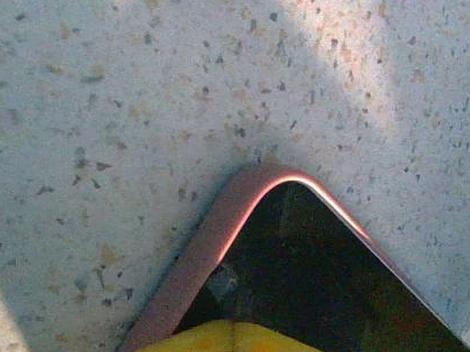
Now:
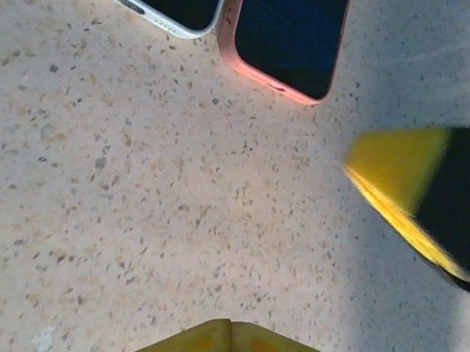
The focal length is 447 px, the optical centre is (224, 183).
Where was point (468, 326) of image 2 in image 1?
out of view
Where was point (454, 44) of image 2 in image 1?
out of view
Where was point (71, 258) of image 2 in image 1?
out of view
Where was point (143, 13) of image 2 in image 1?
out of view
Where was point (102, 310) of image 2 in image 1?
out of view
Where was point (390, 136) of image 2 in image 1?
moved
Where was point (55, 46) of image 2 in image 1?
out of view
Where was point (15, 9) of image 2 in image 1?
out of view
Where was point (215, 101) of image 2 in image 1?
out of view
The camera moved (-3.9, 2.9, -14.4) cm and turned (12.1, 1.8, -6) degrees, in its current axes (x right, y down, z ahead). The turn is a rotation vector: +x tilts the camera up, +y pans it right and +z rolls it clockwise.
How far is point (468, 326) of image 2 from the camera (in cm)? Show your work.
In image 1: out of view, so can't triangulate
Depth by eye ≈ 40.2 cm
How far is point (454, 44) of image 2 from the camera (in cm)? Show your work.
In image 1: out of view, so can't triangulate
Depth by eye ≈ 34.8 cm
